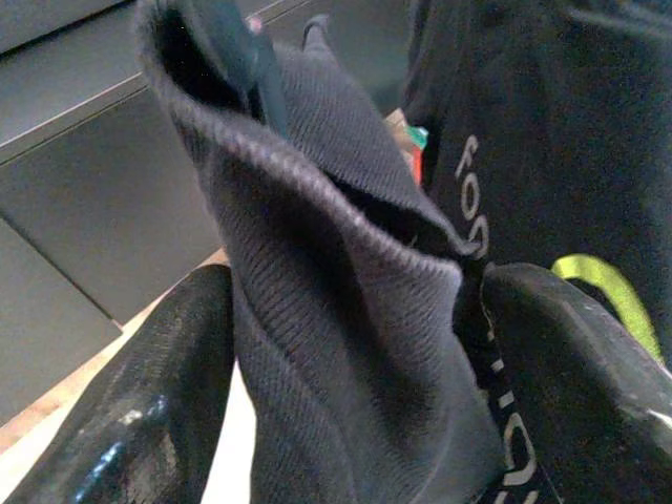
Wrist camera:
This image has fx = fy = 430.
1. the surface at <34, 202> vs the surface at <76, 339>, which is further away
The surface at <76, 339>
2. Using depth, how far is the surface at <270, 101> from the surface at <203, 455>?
Roughly 6.0 cm
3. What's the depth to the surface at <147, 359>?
Roughly 6.2 cm
